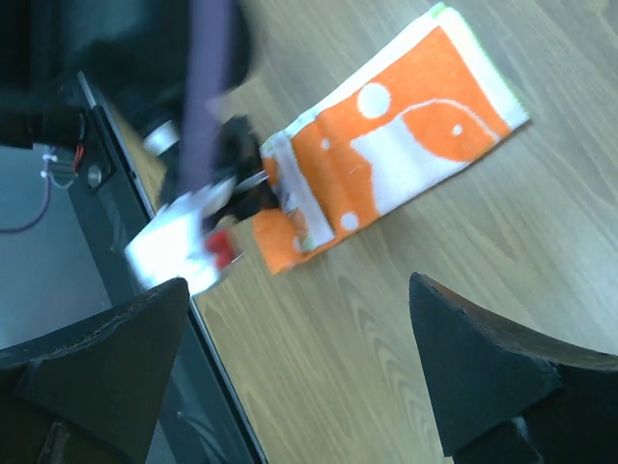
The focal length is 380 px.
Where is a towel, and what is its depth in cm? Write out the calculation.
Pixel: (428, 105)
Edges: (253, 225), (489, 60)
Apparent size = √((489 - 253)² + (225 - 60)²) = 288 px
True size ≈ 24.8 cm
Depth = focal length · true size / apparent size = 380 · 24.8 / 288 = 32.7 cm
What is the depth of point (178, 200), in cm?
25.6
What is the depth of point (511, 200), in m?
0.287
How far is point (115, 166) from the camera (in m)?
0.518
